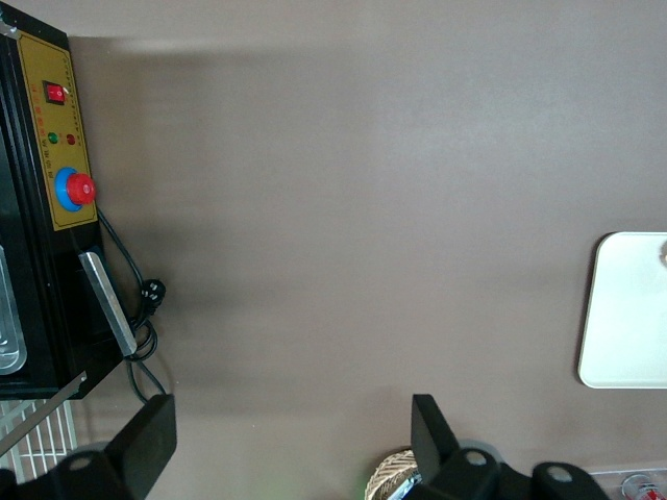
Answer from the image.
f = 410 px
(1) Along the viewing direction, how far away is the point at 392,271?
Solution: 0.62 meters
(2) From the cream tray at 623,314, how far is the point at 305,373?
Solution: 0.51 meters
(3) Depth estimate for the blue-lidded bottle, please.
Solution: I can't tell, because I don't see any blue-lidded bottle.
